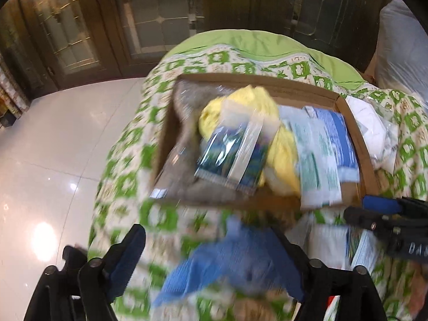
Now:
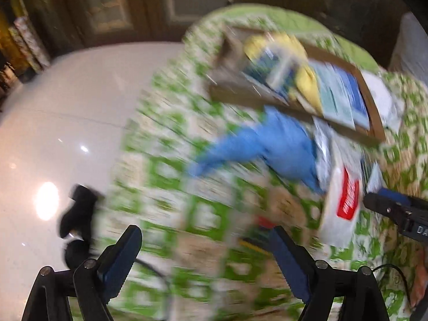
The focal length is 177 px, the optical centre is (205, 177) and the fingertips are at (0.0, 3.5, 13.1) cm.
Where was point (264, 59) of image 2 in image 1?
[221, 141]
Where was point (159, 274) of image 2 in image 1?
out of view
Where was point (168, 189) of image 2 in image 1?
[133, 317]
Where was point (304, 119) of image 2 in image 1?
[277, 213]
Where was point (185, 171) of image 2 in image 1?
[147, 301]
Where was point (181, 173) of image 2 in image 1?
[142, 303]
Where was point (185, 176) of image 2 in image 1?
[147, 306]
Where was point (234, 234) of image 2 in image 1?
out of view
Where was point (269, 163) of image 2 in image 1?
[234, 280]
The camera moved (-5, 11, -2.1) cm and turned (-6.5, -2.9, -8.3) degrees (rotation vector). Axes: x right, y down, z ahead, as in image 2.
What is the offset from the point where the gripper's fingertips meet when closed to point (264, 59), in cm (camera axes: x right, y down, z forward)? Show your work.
In image 1: (221, 141)
Lens distortion: too large to triangulate
Estimated depth ≈ 19.8 cm
Right of the camera ≈ 8.3 cm
Down from the camera ≈ -16.4 cm
Offset = (right, down, depth) - fingertips = (8.3, -16.4, 19.8) - (0.0, 3.5, 13.1) = (8.3, -19.9, 6.7) cm
Is that point where the fingertips would close? no
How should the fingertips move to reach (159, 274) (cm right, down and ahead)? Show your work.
In image 1: out of view, so can't triangulate
Estimated depth ≈ 16.1 cm
Right of the camera ≈ -4.8 cm
Down from the camera ≈ 10.1 cm
Offset = (right, down, depth) - fingertips = (-4.8, 10.1, 16.1) - (0.0, 3.5, 13.1) = (-4.8, 6.6, 3.0) cm
Is that point where the fingertips would close? no
